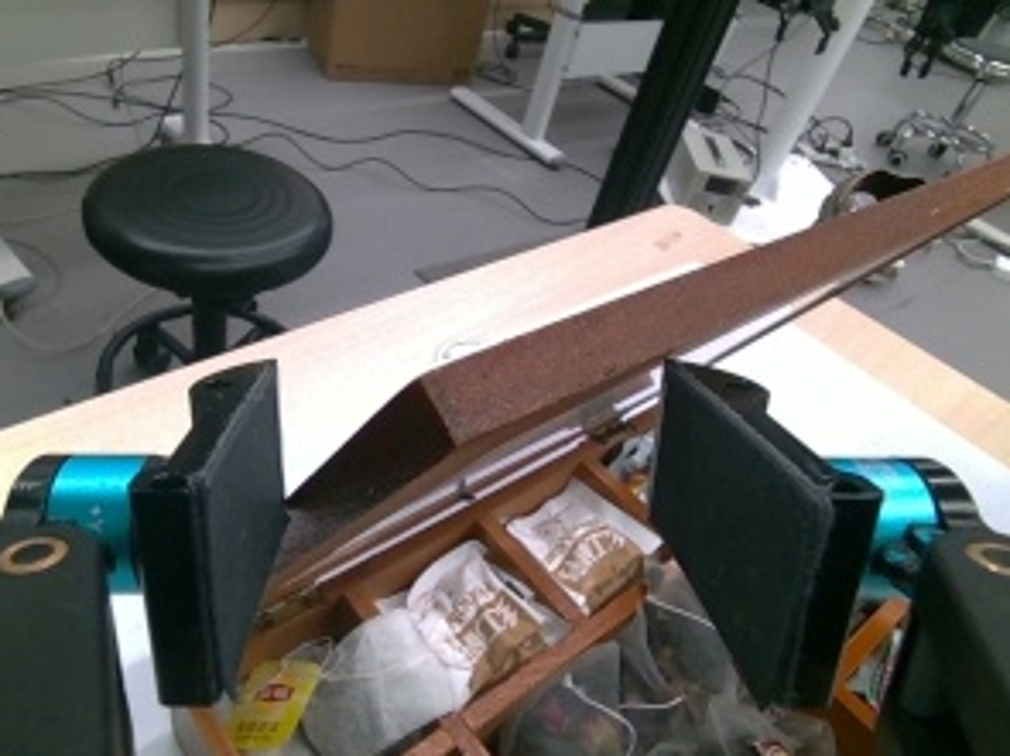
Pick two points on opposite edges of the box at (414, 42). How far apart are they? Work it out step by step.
Physical size ≈ 54.0 cm
Opposite edges: (309, 42), (481, 42)
Size in the image = 481 - 309 = 172 px
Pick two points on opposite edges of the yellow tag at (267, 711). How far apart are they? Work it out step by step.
Physical size ≈ 2.8 cm
Opposite edges: (252, 746), (290, 662)
Size in the image = √((290 - 252)² + (746 - 662)²) = 92 px
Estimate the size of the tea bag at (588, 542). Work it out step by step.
Physical size ≈ 4.3 cm
Opposite edges: (549, 503), (627, 580)
Size in the image = √((627 - 549)² + (580 - 503)²) = 110 px
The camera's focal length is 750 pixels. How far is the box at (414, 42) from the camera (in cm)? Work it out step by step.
Depth = focal length · physical size / size in the image = 750 · 54.0 / 172 = 235.5 cm
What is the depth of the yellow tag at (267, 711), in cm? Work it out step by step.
Depth = focal length · physical size / size in the image = 750 · 2.8 / 92 = 22.8 cm
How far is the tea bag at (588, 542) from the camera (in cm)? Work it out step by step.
Depth = focal length · physical size / size in the image = 750 · 4.3 / 110 = 29.3 cm
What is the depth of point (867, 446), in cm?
45.5
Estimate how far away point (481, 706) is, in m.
0.239
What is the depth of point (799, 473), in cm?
7.5
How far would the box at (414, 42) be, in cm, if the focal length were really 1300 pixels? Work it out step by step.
Depth = focal length · physical size / size in the image = 1300 · 54.0 / 172 = 408.1 cm
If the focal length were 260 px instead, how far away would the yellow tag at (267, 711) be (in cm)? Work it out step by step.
Depth = focal length · physical size / size in the image = 260 · 2.8 / 92 = 7.9 cm
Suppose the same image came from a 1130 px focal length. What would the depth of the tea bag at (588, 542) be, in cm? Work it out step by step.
Depth = focal length · physical size / size in the image = 1130 · 4.3 / 110 = 44.2 cm
